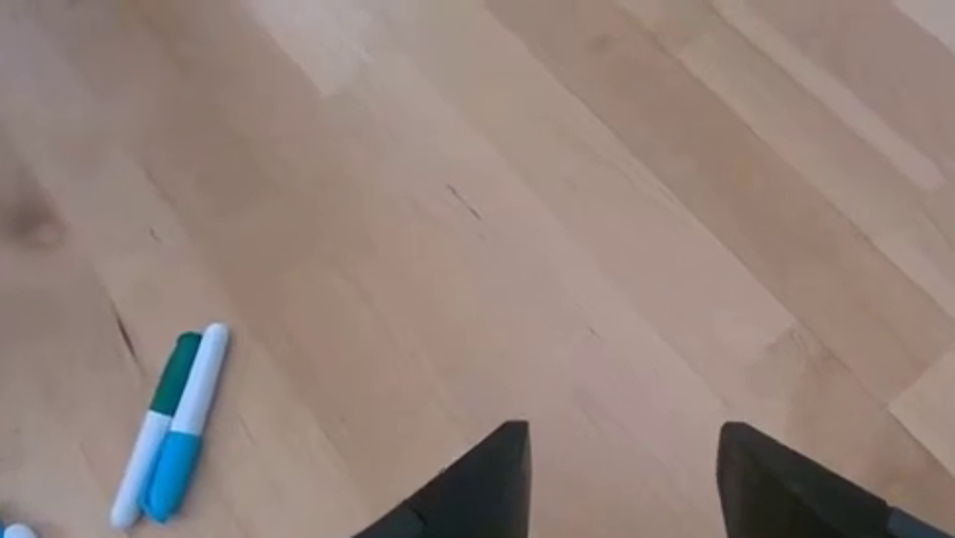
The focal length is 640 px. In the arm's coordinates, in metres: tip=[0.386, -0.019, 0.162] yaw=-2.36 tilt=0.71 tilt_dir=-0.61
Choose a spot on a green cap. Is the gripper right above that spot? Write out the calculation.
Green cap: pixel (174, 375)
Going straight down, the gripper lands at: (652, 527)
Gap right in the picture ≈ -0.209 m
Gap up in the picture ≈ 0.065 m
Picture right, in the arm's axes = (cos(yaw), sin(yaw)) = (cos(-2.36), sin(-2.36)) = (-0.710, -0.704)
Picture up, in the arm's axes = (-sin(yaw), cos(yaw)) = (0.704, -0.710)
Move = gap right * picture right + gap up * picture up = -0.209 * (-0.710, -0.704) + 0.065 * (0.704, -0.710) = (0.194, 0.101) m
New position = tip + move = (0.386, -0.019) + (0.194, 0.101) = (0.580, 0.082) m
Distance to move = sqrt(0.194^2 + 0.101^2) = 0.219 m
Lined up (within 0.02 m)? 0.219 >= 0.02, so no
